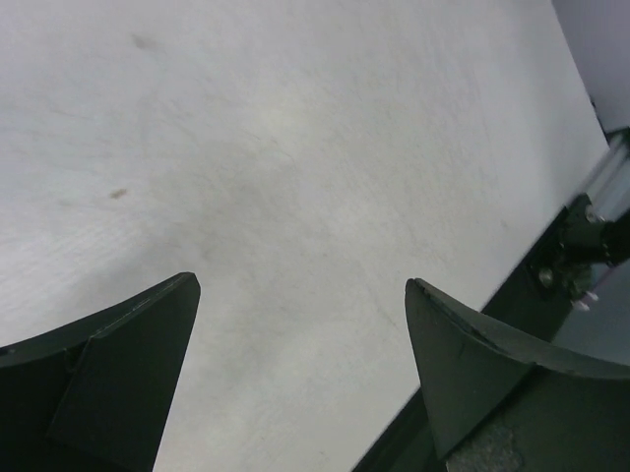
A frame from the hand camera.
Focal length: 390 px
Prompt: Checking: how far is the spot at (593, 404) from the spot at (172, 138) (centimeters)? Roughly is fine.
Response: 33 centimeters

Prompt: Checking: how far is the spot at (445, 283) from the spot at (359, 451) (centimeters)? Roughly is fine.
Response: 21 centimeters

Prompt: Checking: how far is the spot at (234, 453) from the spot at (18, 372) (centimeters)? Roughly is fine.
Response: 32 centimeters

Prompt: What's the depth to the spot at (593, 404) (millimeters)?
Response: 49 millimeters

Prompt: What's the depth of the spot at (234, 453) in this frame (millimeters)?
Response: 337 millimeters

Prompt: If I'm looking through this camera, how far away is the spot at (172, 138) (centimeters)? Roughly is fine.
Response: 33 centimeters

